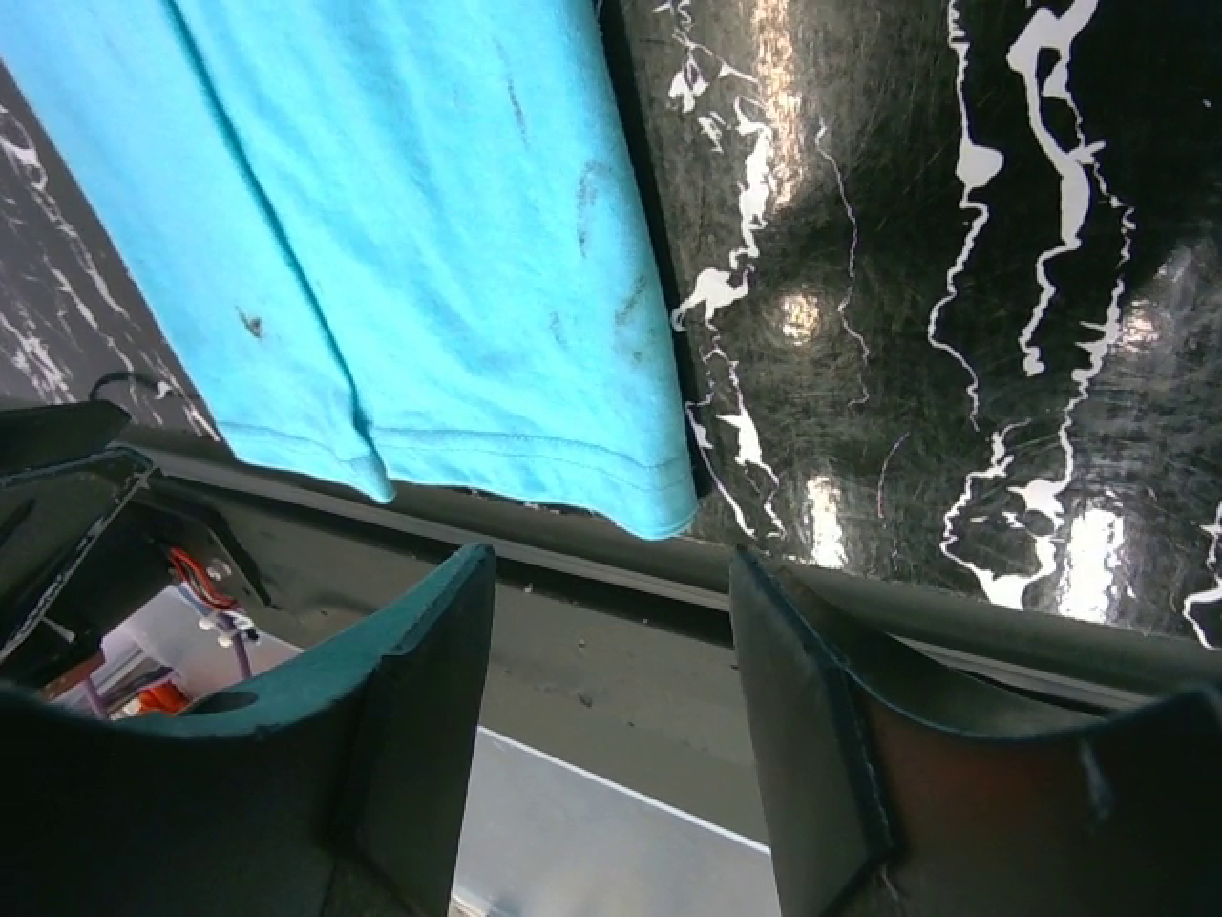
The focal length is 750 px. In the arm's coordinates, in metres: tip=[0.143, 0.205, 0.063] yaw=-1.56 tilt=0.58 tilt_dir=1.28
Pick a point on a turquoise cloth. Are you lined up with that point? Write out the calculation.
Turquoise cloth: pixel (367, 205)
Going straight down, the gripper lands at: (727, 422)
Error right in the image ≈ -0.103 m
Error up in the image ≈ 0.037 m
Image right, in the arm's axes = (cos(yaw), sin(yaw)) = (cos(-1.56), sin(-1.56)) = (0.011, -1.000)
Image up, in the arm's axes = (-sin(yaw), cos(yaw)) = (1.000, 0.011)
Move = error right × image right + error up × image up = -0.103 × (0.011, -1.000) + 0.037 × (1.000, 0.011) = (0.036, 0.103) m
New position = tip + move = (0.143, 0.205) + (0.036, 0.103) = (0.179, 0.308) m
Distance to move = √(0.036² + 0.103²) = 0.109 m
Lined up (within 0.02 m)? 0.109 ≥ 0.02, so no
